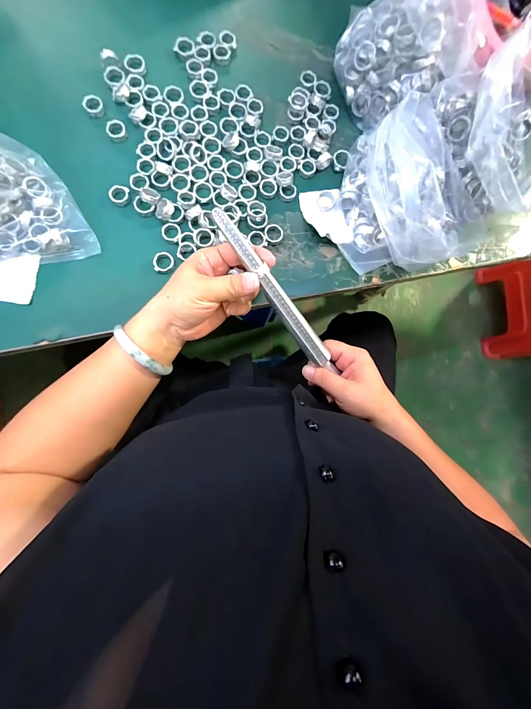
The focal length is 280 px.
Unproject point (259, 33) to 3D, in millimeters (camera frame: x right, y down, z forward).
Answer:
(-8, -418, 368)

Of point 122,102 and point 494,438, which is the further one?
point 494,438

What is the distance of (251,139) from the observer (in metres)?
0.34

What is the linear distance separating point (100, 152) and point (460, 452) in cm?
139.6

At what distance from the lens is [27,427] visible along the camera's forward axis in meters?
0.24

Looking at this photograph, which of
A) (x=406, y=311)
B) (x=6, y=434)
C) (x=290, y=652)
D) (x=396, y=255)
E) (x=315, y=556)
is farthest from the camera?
(x=406, y=311)

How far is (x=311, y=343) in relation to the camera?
11.59 inches

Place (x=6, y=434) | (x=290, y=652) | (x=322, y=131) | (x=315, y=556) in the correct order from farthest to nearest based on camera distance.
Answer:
(x=322, y=131) → (x=6, y=434) → (x=315, y=556) → (x=290, y=652)

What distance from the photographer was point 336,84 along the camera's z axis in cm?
36.7

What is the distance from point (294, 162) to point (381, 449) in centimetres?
33.6

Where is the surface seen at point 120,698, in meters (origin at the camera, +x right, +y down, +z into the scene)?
(-0.056, 0.132, 0.108)

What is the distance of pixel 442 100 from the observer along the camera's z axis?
33.1 cm

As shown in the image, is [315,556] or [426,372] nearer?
[315,556]

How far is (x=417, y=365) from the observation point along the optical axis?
113.4 centimetres

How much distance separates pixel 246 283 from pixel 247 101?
0.863ft

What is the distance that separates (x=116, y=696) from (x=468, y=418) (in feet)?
4.41

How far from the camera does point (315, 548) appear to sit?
157 mm

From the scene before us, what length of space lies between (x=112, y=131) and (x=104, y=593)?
0.42 metres

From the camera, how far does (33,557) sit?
0.14 meters

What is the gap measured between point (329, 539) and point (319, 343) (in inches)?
7.16

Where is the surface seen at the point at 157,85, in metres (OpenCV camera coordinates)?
(-0.128, -0.317, 0.333)

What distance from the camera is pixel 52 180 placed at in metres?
0.30

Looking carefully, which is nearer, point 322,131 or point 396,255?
point 396,255
